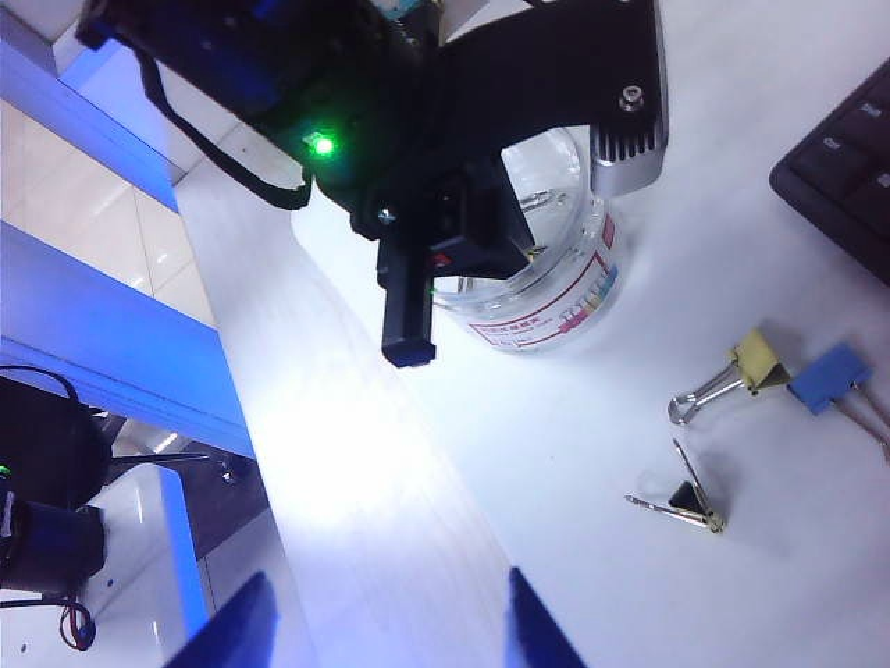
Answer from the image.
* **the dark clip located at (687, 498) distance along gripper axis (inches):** 4.2
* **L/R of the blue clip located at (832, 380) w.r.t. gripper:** right
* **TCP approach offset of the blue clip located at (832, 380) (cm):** 13.7
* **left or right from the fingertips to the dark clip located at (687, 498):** right
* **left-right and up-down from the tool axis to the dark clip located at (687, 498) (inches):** right: 3.7, down: 3.7
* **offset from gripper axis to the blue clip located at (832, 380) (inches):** right: 5.9, down: 2.4
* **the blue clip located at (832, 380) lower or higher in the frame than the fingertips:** higher
